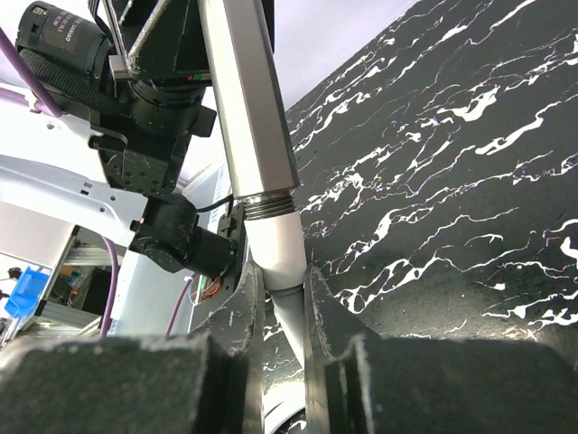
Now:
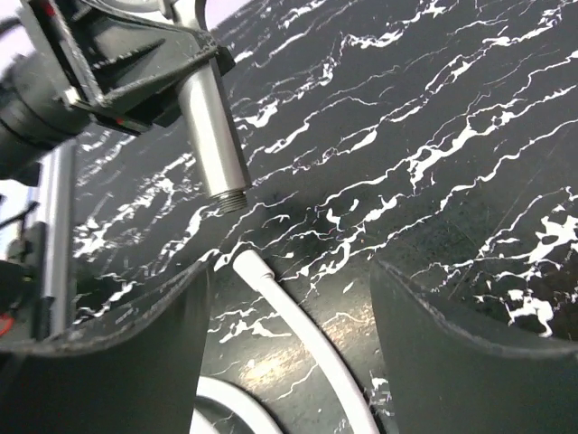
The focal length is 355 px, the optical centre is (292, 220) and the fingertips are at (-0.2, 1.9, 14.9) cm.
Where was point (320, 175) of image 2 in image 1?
[554, 190]
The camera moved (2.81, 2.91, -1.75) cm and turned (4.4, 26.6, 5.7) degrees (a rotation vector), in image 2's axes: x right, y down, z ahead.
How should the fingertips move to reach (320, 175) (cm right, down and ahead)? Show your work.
Match in image 1: (554, 190)
Lens distortion: small
Corrected for the turn = (554, 190) rotated by (-4.4, -26.6, -5.7) degrees = (351, 207)
Disparity in y = 207 - 175 = 32 px
Pixels from centre = 207 - 220 = -13 px
Depth = (focal length * move down - pixels from centre * move ahead) / disparity = (355 * 2.91 - (-13) * (-1.75)) / 32 = (1033.05 - 22.75) / 32 = 1010.3 / 32 = 31.6 cm
Right of the camera = (x - centre x) * depth / focal length = (320 - 292) * 31.6 / 355 = 2.5 cm
Down from the camera = (y - centre y) * depth / focal length = (175 - 220) * 31.6 / 355 = -4.0 cm
Offset = (right, down, depth) - fingertips = (2.5, -4.0, 31.6) - (-0.2, 1.9, 14.9) = (2.7, -5.9, 16.7) cm
If I closed now, would that point be between the fingertips? no
